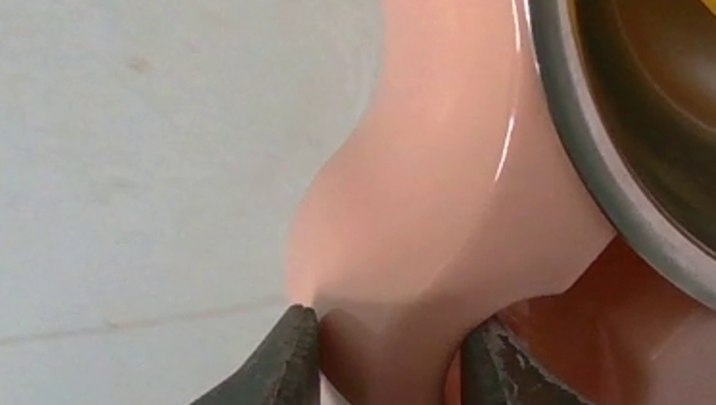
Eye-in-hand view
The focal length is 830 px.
the spot at (131,290) camera depth (mm): 177
the spot at (89,12) camera depth (mm): 159
the spot at (434,66) camera depth (mm): 137
the spot at (52,146) camera depth (mm): 166
the spot at (158,96) camera depth (mm): 165
the spot at (144,350) camera depth (mm): 181
